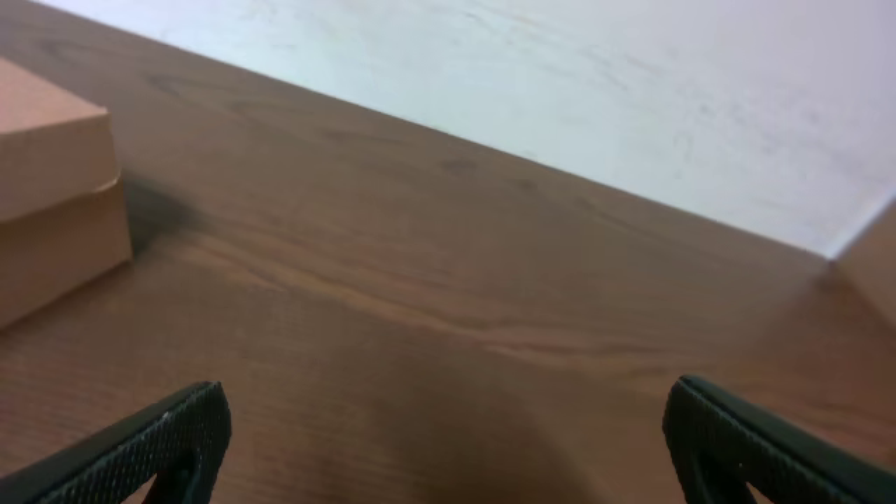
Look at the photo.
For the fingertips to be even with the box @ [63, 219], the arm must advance 14 cm.
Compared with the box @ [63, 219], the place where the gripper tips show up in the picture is lower.
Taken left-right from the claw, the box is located 19 cm left.
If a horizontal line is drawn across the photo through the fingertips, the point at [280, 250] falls above it.
